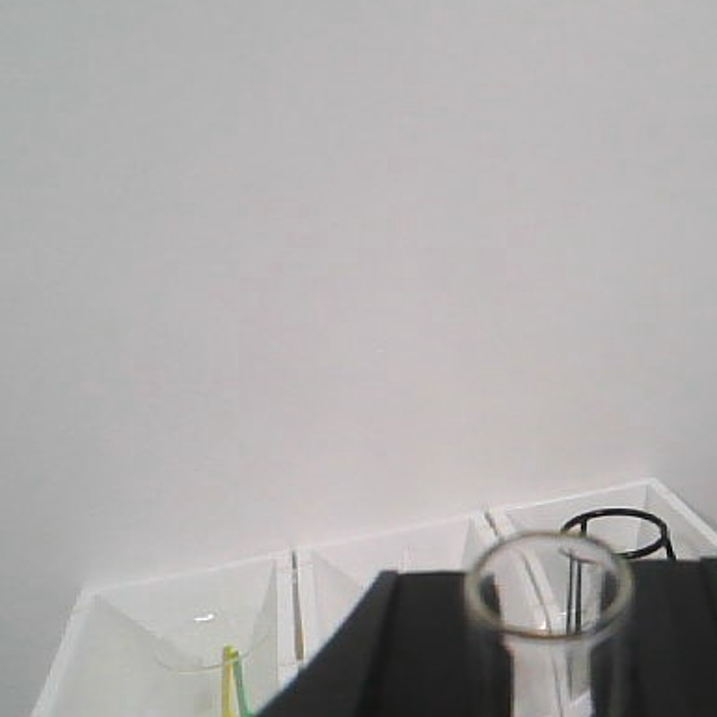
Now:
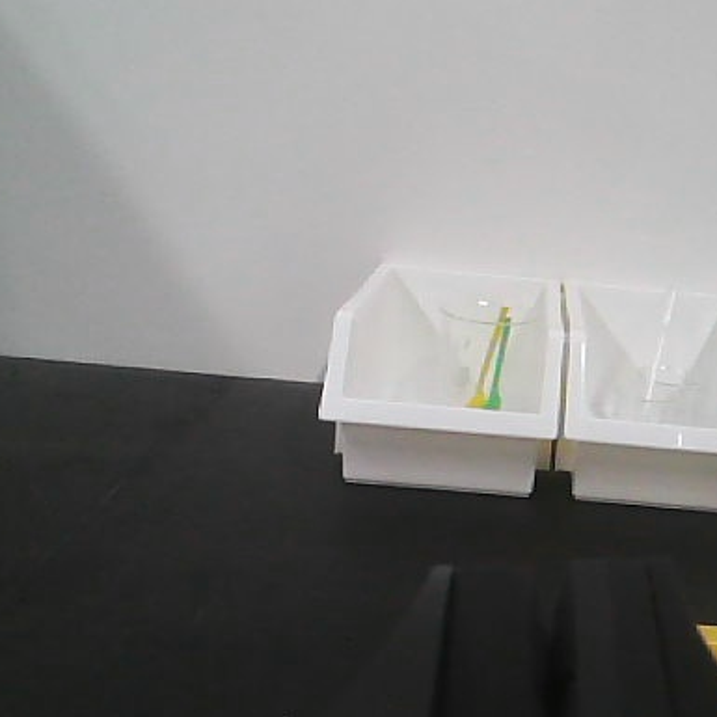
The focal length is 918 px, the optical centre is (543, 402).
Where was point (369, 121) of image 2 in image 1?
[25, 452]
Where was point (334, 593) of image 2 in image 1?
out of view
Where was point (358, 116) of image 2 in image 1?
[10, 450]
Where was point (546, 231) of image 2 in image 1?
[263, 506]
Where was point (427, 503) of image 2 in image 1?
out of view
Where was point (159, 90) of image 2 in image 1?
out of view
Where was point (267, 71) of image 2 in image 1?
out of view
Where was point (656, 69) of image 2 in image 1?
[335, 324]
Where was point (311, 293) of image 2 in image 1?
[8, 644]
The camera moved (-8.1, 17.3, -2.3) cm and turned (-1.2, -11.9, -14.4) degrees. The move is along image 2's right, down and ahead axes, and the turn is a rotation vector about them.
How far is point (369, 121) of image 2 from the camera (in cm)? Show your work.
In image 1: (25, 452)
Lens distortion: small
With the camera's turn undone = (25, 452) rotated by (1.2, 11.9, 14.4) degrees = (257, 333)
Shift in y = 333 - 121 = 212 px
Pixels from centre = 333 - 402 = -69 px
Depth = (focal length * move down - pixels from centre * move ahead) / shift = (918 * 17.3 - (-69) * (-2.3)) / 212 = (15881.4 - 158.7) / 212 = 15722.7 / 212 = 74.2 cm
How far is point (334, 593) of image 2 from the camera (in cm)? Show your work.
In image 1: out of view, so can't triangulate
Depth ~ 49.7 cm
